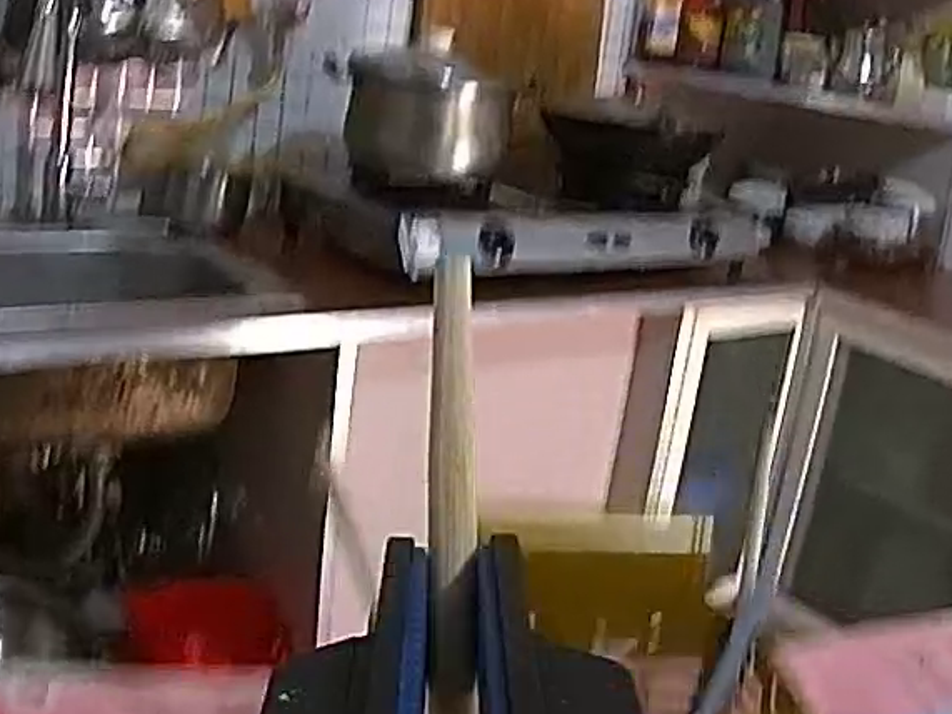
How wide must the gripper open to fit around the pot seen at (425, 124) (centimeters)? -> 23.0 cm
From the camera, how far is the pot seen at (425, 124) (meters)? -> 1.399 m
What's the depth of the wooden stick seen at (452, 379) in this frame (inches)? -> 5.7 in
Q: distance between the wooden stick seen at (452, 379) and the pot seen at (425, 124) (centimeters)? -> 128.3 cm
